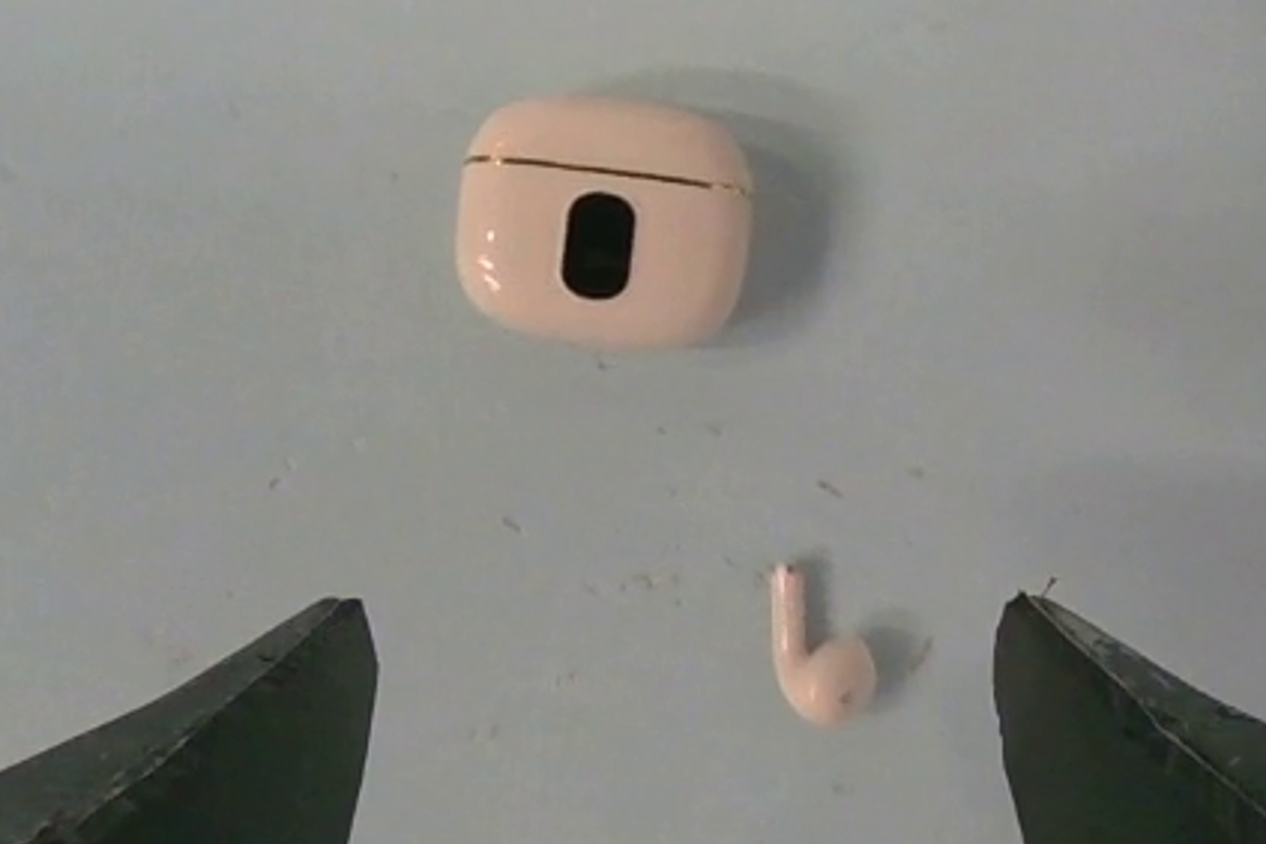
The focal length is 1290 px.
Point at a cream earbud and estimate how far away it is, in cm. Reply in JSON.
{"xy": [830, 674], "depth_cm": 24.7}
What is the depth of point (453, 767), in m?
0.251
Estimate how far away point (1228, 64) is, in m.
0.258
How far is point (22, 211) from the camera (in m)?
0.248
